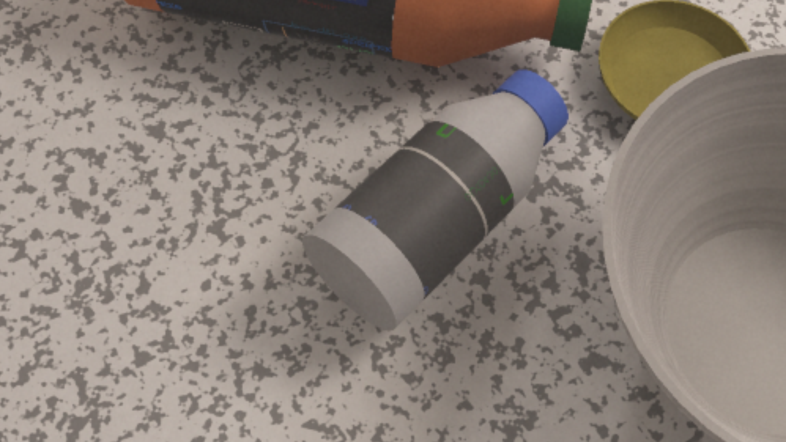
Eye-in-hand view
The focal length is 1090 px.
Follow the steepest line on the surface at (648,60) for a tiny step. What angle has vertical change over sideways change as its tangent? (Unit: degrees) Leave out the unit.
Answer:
0
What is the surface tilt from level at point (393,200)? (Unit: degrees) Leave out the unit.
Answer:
9
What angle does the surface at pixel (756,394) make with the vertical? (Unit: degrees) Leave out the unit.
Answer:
90
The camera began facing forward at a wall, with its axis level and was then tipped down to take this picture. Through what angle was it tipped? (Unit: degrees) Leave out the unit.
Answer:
63
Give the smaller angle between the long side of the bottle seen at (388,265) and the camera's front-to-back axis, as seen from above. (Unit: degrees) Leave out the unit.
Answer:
41
